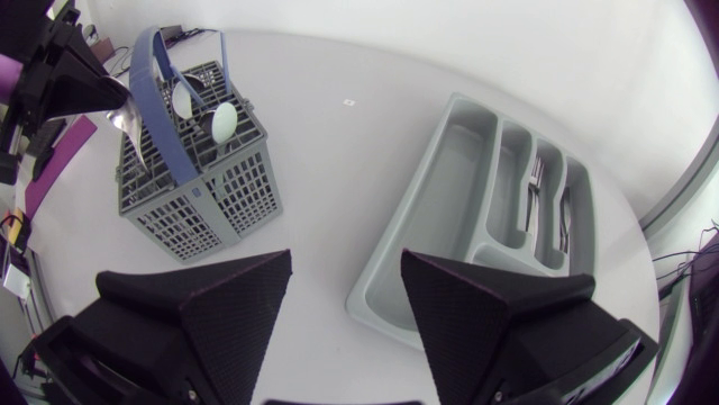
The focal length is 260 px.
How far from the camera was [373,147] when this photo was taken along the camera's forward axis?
14.33 inches

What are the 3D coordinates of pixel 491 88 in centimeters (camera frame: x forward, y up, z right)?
(51.6, 24.5, 34.4)

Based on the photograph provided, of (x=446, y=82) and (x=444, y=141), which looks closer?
(x=444, y=141)

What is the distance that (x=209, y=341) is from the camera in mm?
48

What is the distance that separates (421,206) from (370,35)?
50.3 cm

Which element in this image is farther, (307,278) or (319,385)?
(307,278)

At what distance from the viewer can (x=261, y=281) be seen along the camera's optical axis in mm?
81

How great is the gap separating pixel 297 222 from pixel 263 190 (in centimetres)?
6.1

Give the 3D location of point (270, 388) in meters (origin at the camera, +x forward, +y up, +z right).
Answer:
(0.177, -0.186, -0.074)

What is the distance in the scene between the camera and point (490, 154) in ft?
0.992

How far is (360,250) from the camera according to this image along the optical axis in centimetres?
27.0

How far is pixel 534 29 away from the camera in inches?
14.50

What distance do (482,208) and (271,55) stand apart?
1.894 feet

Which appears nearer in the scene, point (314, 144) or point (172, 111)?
point (172, 111)

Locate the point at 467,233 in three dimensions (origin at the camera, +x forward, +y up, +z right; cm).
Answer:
(25.3, -4.7, 12.8)

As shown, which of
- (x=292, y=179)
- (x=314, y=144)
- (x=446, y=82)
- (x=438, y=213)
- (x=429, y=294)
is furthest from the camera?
(x=446, y=82)

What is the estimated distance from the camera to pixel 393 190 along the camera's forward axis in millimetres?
320

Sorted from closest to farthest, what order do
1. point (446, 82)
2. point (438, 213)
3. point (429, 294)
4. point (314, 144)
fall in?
point (429, 294), point (438, 213), point (314, 144), point (446, 82)

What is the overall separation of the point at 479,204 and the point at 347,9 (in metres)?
0.575

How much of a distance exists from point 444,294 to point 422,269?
1.8 cm

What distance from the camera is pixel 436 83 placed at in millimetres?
494

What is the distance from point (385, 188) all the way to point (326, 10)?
54.7 cm

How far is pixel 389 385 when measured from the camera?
0.185m
